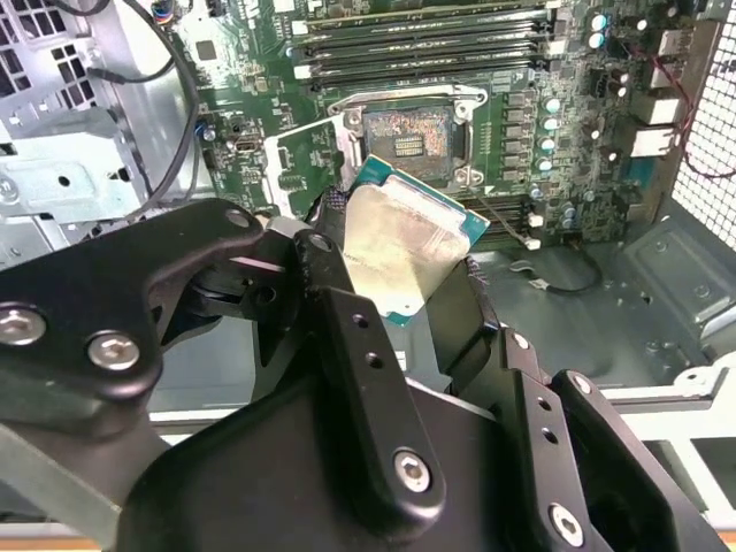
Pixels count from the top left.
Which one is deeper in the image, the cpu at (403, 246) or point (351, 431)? The cpu at (403, 246) is farther.
